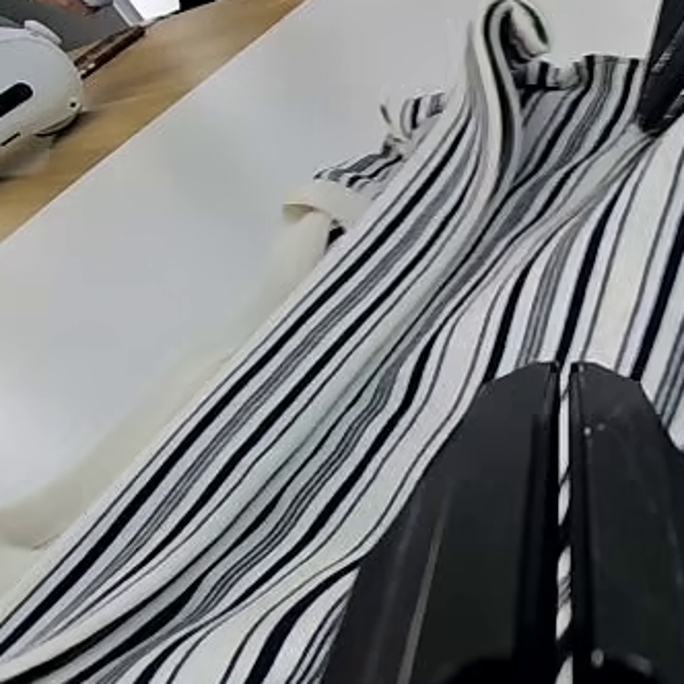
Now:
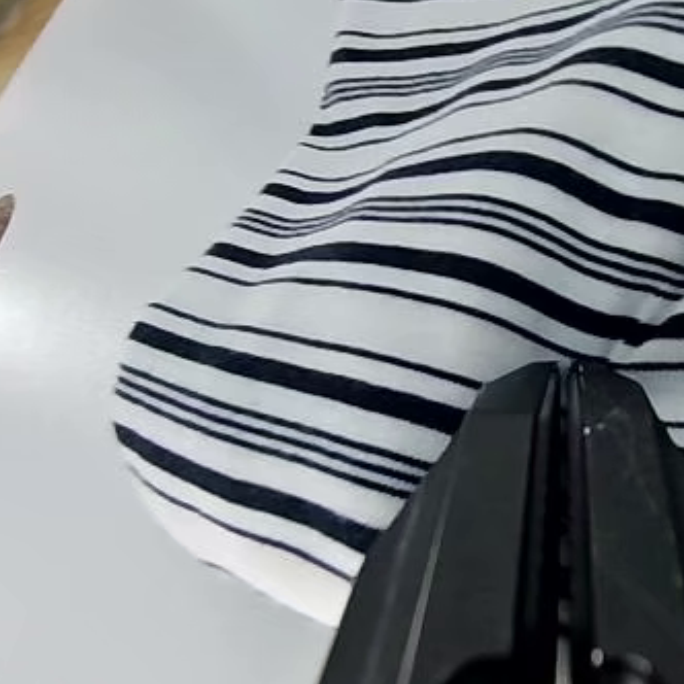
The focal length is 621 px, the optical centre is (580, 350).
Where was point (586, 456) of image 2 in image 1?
on the gripper
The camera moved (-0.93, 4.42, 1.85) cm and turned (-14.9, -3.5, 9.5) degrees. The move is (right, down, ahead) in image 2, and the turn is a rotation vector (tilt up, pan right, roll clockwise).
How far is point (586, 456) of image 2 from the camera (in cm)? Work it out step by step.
Same point in image 1: it moves with the camera, so can't triangulate
Depth by eye ≈ 7.0 cm
